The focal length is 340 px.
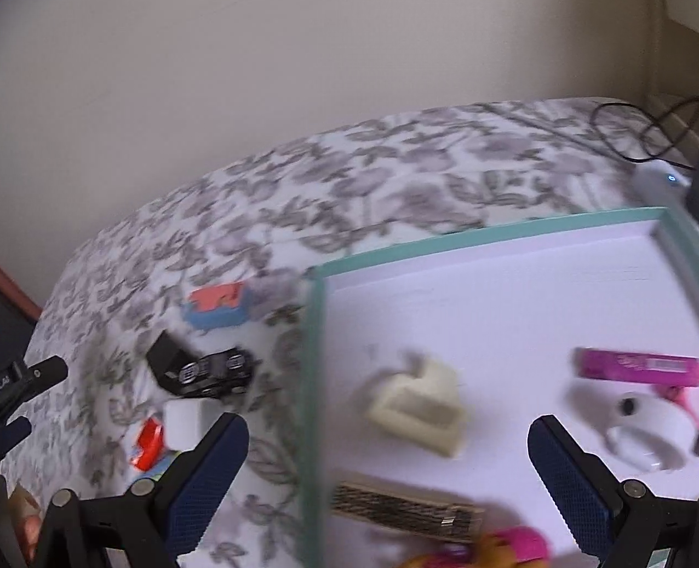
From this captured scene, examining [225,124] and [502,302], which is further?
[225,124]

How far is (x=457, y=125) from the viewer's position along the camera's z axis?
37.3 centimetres

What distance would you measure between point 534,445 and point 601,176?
29.7 centimetres

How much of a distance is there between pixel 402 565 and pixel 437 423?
0.257 ft

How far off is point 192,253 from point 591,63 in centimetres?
63.3

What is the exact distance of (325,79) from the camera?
431mm

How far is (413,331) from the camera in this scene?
0.228 metres

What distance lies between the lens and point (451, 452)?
0.145 metres

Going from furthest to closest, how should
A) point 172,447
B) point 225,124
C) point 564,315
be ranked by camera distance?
point 225,124
point 172,447
point 564,315

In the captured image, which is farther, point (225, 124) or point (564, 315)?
point (225, 124)

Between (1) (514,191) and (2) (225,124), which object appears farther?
(2) (225,124)

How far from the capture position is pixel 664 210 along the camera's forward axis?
178 millimetres

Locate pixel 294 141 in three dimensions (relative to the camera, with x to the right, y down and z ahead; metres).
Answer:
(-0.088, -0.221, 0.487)

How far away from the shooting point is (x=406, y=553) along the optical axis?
14.2 cm

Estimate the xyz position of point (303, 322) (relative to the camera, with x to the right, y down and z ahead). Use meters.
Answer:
(-0.037, 0.031, 0.269)

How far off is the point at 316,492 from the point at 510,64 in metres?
0.554

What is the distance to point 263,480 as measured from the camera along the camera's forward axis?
0.659 ft

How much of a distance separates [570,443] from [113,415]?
0.409 metres

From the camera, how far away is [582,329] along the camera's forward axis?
18.2 cm

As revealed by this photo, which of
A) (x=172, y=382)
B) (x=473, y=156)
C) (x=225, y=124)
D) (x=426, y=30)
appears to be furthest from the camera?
(x=225, y=124)

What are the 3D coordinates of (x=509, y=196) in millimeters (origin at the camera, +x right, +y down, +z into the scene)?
(142, -82, 273)

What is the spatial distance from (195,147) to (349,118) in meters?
0.279

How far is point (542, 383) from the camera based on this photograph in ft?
0.570
